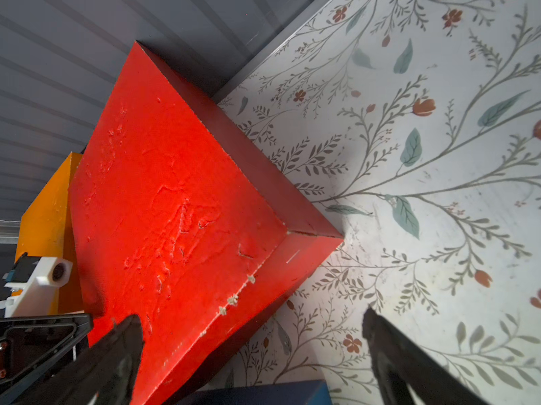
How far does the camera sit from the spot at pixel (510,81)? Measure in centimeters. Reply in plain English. The camera is separated from the spot at pixel (510,81) by 17.6 centimeters.
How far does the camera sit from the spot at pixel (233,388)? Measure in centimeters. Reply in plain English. The camera is separated from the spot at pixel (233,388) by 26.3 centimeters.
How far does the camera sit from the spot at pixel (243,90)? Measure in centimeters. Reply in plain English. The camera is separated from the spot at pixel (243,90) by 33.4 centimeters.
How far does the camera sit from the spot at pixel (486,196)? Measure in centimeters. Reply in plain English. The camera is separated from the spot at pixel (486,196) by 17.4 centimeters.
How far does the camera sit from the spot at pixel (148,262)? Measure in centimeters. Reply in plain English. The camera is separated from the spot at pixel (148,262) by 19.2 centimeters.
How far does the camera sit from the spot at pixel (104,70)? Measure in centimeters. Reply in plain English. The camera is separated from the spot at pixel (104,70) by 31.3 centimeters.
